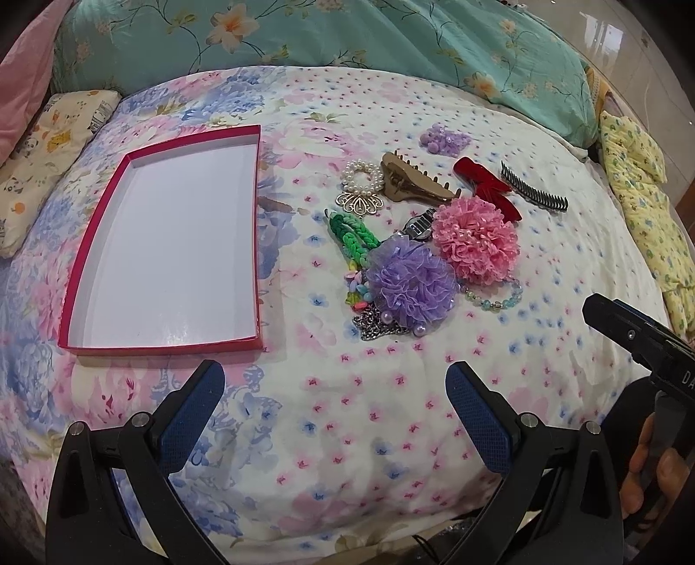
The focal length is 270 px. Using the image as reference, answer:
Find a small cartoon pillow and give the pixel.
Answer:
(47, 147)

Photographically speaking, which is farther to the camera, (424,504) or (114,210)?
(114,210)

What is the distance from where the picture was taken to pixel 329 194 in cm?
28.9

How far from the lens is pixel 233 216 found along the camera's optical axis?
257 millimetres

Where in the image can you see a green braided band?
(352, 232)

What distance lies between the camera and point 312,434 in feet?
0.58

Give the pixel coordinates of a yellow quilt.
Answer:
[642, 195]

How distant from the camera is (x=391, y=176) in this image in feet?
0.95

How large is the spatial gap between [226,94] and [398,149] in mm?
335

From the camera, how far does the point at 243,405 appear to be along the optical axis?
0.18 m

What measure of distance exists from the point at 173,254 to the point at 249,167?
0.466 ft

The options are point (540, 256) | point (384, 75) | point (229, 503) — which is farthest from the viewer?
point (384, 75)

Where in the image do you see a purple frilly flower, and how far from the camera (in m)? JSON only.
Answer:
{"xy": [408, 283], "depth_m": 0.209}

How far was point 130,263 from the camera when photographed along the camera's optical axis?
219 millimetres

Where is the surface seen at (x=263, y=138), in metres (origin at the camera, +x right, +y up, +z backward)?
(-0.102, 0.207, -0.328)

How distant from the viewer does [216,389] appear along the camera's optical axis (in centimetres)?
9.9

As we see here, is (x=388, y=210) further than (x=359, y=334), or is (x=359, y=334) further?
(x=388, y=210)

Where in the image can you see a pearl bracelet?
(360, 178)

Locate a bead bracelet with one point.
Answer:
[491, 299]

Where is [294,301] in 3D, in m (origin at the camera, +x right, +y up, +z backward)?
(-0.034, -0.013, -0.224)

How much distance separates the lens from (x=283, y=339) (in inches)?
8.13

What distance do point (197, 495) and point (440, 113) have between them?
657 millimetres

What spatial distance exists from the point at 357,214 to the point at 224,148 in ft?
0.68
